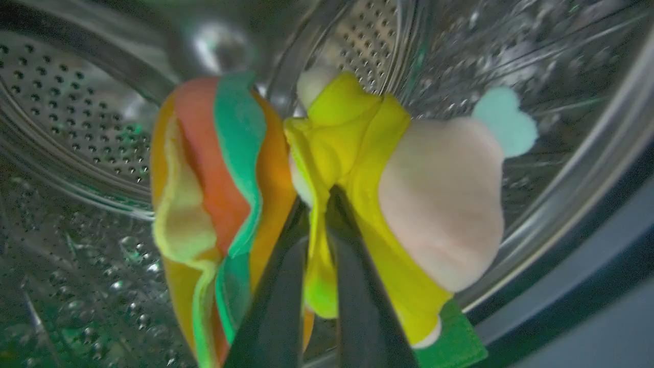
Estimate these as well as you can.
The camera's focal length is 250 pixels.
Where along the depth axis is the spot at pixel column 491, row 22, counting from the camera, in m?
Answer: ~0.283 metres
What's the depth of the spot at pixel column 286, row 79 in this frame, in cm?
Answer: ~34.8 centimetres
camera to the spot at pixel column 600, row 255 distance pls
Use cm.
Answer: ~10.7 centimetres
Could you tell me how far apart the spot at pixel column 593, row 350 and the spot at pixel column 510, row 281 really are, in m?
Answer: ~0.044 metres
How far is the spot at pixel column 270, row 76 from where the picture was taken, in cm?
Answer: ~33.8 centimetres
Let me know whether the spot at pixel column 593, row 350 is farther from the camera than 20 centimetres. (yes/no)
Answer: no
